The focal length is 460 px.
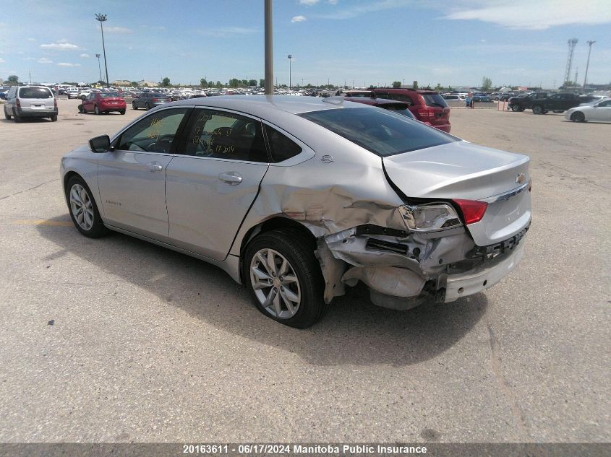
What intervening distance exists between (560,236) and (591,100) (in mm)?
36860

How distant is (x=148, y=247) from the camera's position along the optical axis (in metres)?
5.17

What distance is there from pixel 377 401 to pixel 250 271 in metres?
1.43

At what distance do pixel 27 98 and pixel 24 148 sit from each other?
457 inches

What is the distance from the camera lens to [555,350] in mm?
3139

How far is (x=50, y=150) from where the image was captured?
42.1 ft

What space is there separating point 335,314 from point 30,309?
2.47 m

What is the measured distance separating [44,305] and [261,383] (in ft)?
7.02

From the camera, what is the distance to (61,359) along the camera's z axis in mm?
3039

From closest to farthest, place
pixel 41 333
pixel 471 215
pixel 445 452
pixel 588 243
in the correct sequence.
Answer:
pixel 445 452
pixel 471 215
pixel 41 333
pixel 588 243

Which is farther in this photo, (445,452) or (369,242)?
(369,242)

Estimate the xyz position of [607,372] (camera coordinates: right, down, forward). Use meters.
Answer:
(1.91, 0.91, 2.88)

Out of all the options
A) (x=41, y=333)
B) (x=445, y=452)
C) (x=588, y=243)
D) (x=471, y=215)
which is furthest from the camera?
(x=588, y=243)

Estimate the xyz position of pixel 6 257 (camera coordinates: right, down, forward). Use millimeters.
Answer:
(-3180, 308, 4867)

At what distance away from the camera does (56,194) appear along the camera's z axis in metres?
7.64

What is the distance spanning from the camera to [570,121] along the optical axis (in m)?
27.5

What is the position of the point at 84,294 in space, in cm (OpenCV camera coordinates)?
(-193, 57, 399)

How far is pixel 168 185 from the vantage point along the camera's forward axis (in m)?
4.08

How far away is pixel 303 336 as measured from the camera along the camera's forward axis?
131 inches

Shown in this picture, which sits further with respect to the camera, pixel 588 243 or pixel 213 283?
pixel 588 243

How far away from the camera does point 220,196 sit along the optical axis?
3637 mm

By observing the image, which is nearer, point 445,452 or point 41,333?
point 445,452

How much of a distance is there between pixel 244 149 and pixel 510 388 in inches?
98.7
